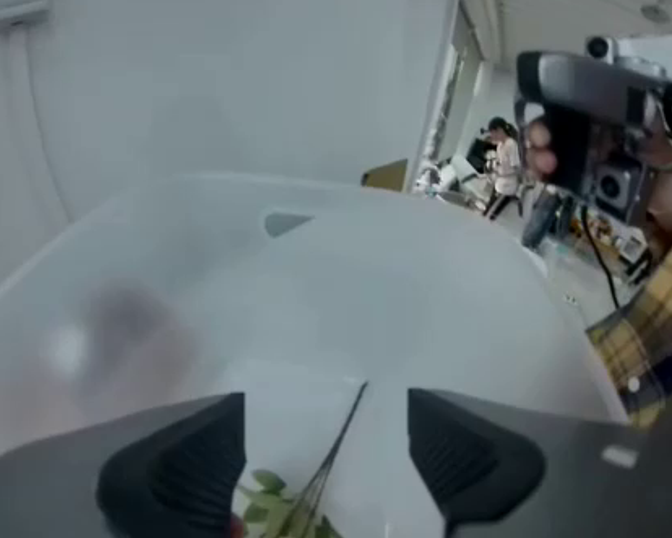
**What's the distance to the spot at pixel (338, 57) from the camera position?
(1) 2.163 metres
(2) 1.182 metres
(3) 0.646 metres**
(3) 0.646 metres

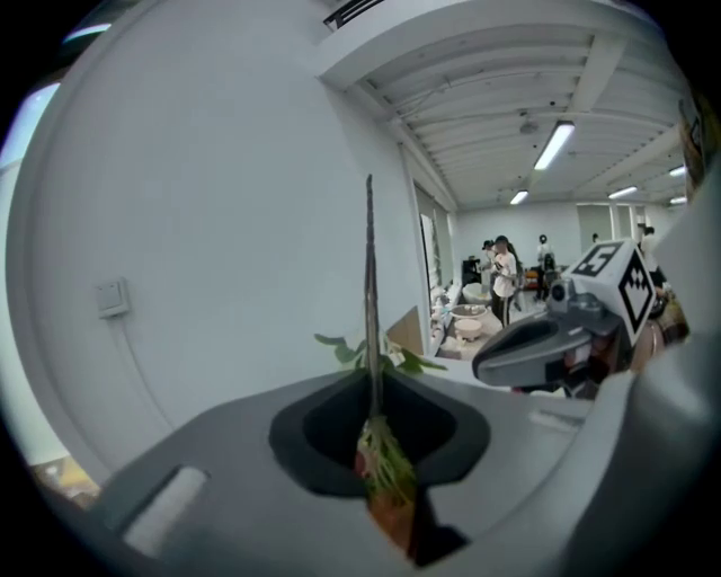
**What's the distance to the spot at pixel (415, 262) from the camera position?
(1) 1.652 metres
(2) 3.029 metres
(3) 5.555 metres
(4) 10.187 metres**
(1) 1.652 metres

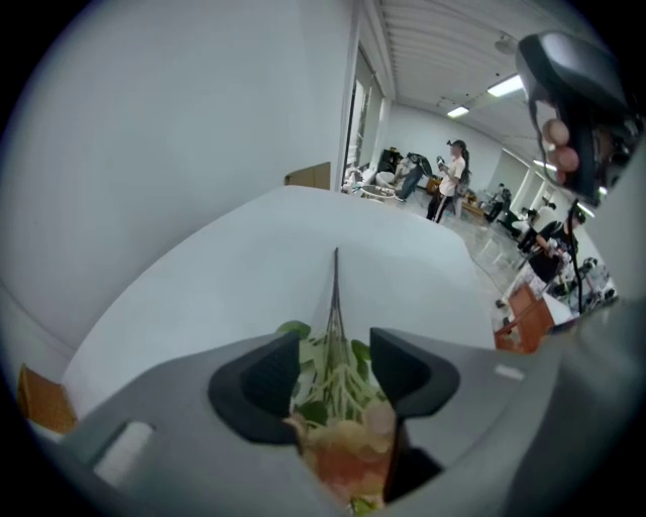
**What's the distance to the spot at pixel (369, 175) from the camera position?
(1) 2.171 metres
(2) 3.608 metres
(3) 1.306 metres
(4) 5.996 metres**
(2) 3.608 metres

